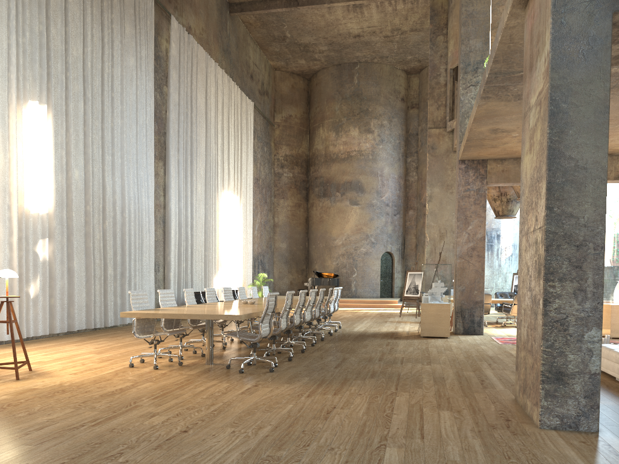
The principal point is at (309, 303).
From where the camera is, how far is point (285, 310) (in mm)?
7862

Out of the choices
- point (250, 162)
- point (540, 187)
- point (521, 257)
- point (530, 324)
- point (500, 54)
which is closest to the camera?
point (540, 187)

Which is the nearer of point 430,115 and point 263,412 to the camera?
point 263,412

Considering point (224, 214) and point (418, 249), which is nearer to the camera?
point (224, 214)

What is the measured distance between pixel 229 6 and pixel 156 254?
1119 centimetres

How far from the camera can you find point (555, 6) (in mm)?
4143

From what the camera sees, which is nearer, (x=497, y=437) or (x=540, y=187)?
(x=497, y=437)

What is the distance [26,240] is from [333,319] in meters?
8.73

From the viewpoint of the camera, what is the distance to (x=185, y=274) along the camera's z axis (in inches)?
642

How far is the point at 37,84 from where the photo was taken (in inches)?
387

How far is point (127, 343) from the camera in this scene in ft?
31.8

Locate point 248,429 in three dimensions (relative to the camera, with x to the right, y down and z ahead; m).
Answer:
(-0.48, 0.99, 4.21)

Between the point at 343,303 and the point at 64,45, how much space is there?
15.2m

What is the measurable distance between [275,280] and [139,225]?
13.6 m

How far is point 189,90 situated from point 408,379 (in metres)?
13.3

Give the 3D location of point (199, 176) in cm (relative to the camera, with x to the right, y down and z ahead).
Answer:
(-354, -413, 1716)

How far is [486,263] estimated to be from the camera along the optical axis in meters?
24.5

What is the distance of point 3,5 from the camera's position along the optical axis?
9030mm

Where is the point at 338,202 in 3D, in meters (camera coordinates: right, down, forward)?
(1.42, -4.91, 25.78)

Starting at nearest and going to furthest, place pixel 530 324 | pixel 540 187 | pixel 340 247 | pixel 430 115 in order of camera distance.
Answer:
pixel 540 187 < pixel 530 324 < pixel 430 115 < pixel 340 247

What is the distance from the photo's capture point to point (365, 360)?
784 cm

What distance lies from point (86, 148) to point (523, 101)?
9317 millimetres

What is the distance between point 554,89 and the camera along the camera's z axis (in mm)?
4172
